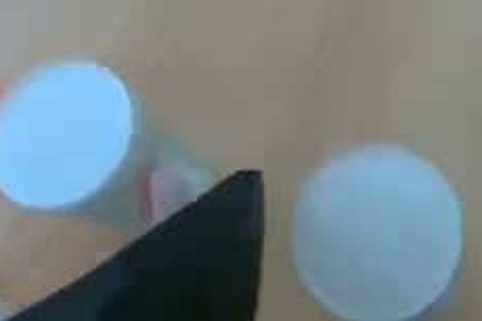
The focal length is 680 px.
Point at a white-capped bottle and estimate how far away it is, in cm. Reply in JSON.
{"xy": [376, 231], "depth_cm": 10.0}
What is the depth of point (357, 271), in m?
0.098
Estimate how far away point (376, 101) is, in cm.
17.2
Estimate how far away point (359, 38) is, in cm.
17.9
